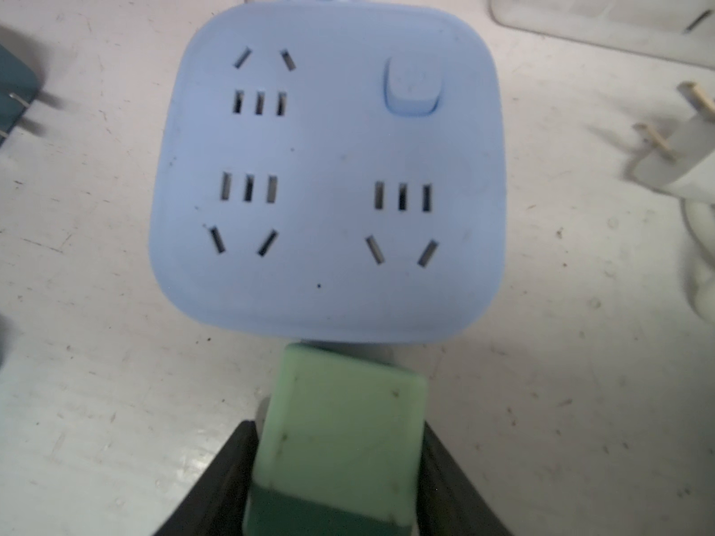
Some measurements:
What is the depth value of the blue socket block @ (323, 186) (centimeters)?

8.1 centimeters

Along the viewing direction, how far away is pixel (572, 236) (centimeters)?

11.5 centimeters

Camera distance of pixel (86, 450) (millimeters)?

93 millimeters

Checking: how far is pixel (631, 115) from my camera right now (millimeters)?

125 millimeters

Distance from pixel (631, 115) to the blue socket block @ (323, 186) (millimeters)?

127 millimeters

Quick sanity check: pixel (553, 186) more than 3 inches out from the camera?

yes

